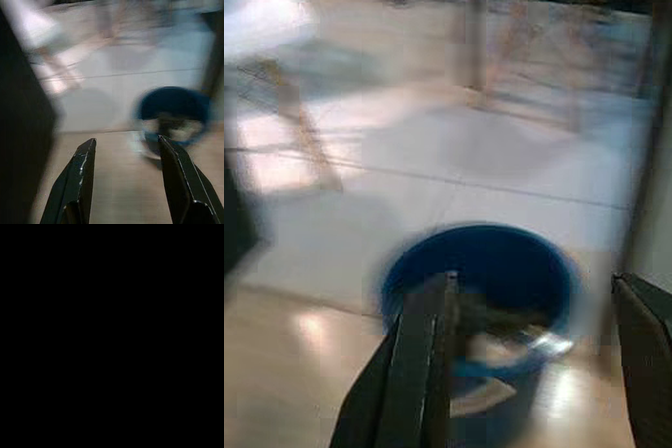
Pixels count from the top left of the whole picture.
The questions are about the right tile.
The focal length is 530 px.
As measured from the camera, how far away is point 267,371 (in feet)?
3.183

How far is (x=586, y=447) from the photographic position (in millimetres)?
814

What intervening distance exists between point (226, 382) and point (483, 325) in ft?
1.616

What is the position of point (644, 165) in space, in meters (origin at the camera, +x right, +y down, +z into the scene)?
(0.241, -0.072, 0.631)

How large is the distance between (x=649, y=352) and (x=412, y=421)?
0.040 meters

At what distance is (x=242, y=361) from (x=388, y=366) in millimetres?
1008

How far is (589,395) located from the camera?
2.874 feet

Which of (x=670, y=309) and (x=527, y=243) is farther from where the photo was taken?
(x=527, y=243)

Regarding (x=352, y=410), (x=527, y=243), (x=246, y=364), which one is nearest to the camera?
(x=352, y=410)

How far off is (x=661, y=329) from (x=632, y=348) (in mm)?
12

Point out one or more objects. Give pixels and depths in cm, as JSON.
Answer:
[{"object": "bucket", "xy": [484, 322], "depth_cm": 78.6}]

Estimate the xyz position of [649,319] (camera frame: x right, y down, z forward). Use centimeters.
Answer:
(3.3, 1.6, 8.5)

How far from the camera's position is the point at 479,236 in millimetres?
820

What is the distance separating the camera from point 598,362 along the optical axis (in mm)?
892

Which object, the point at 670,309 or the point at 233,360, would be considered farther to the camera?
the point at 233,360

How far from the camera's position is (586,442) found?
0.820 meters

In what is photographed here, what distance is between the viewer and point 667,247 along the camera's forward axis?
69.2cm

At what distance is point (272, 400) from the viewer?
92.3 cm
